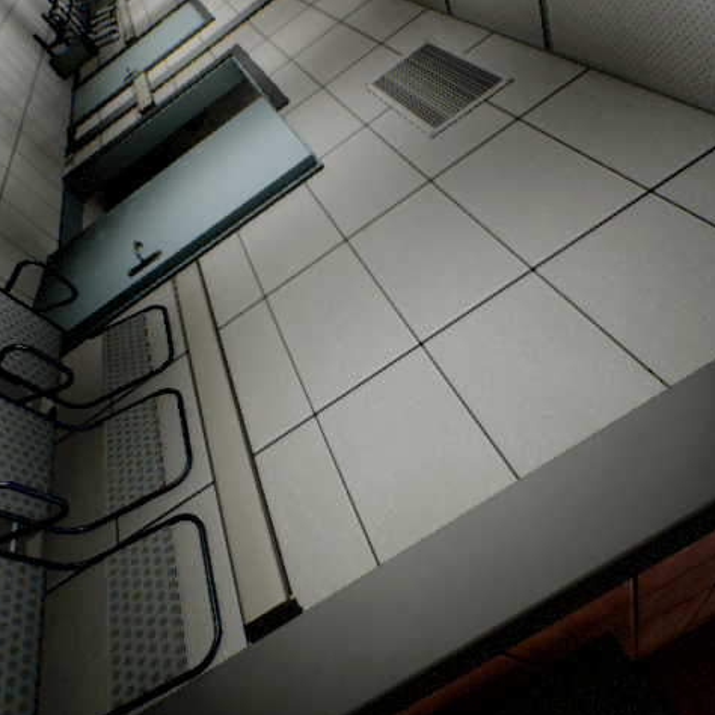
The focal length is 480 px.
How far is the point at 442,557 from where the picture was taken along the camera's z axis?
1.33 meters

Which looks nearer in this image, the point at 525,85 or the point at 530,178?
the point at 530,178

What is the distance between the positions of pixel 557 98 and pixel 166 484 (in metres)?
2.43

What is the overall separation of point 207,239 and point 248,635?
1916 millimetres

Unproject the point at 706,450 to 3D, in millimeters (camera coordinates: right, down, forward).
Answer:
(875, 234, 1195)

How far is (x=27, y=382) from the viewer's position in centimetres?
208

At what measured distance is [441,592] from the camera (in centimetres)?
128

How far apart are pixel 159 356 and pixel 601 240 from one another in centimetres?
211

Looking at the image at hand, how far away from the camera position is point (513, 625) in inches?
47.1

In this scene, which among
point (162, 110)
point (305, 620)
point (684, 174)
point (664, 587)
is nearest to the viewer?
point (305, 620)

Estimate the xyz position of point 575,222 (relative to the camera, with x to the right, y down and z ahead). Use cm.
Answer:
(81, -50, 181)

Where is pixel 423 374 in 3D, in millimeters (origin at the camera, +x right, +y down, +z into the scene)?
(238, 65, 1736)

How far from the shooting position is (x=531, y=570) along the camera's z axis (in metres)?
1.22

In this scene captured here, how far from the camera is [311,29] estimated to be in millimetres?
4154

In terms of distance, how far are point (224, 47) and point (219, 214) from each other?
11.2 ft

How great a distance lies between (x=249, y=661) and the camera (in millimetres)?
1413

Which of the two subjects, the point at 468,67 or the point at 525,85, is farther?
the point at 468,67

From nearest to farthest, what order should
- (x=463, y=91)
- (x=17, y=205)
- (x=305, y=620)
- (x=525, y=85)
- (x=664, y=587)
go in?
(x=305, y=620)
(x=664, y=587)
(x=525, y=85)
(x=463, y=91)
(x=17, y=205)

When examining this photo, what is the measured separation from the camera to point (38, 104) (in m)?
5.56

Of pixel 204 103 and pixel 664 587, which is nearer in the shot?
pixel 664 587

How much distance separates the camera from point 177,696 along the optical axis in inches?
57.2

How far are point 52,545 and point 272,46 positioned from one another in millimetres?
4271

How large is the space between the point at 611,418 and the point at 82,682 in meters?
1.97
